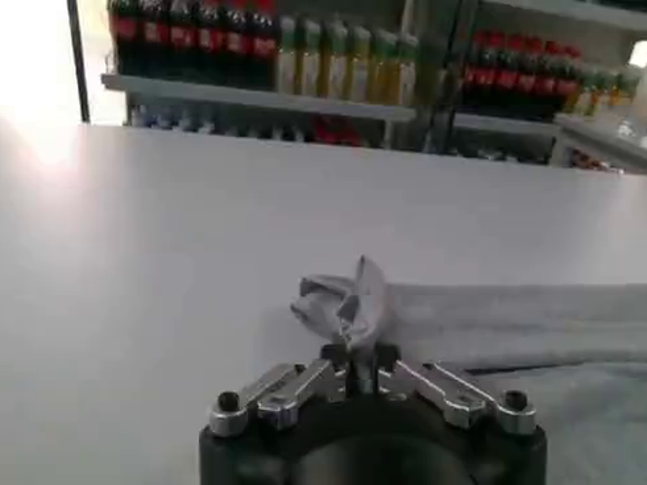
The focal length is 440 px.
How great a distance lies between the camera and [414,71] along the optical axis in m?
1.287

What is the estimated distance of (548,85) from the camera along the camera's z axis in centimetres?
136.7

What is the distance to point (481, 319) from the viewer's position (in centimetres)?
26.6

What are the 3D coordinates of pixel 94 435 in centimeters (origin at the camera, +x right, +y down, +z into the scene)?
(-9.0, 7.6, 17.1)

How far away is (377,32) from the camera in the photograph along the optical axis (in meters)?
1.276

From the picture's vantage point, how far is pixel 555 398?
0.669 ft

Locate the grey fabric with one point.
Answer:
[351,302]

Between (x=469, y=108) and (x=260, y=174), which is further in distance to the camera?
(x=469, y=108)

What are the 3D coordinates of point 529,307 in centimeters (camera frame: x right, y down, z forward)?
(13.6, 4.3, 28.4)

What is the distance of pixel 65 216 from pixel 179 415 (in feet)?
0.692

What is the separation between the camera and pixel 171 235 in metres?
0.320

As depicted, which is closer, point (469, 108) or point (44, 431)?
point (44, 431)

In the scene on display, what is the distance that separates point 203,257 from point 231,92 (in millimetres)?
1023

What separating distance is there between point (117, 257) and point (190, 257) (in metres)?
0.045

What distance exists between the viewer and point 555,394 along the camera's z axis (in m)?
0.206

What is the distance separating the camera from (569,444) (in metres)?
0.188

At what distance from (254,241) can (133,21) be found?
1.072 meters

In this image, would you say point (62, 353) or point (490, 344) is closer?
point (62, 353)
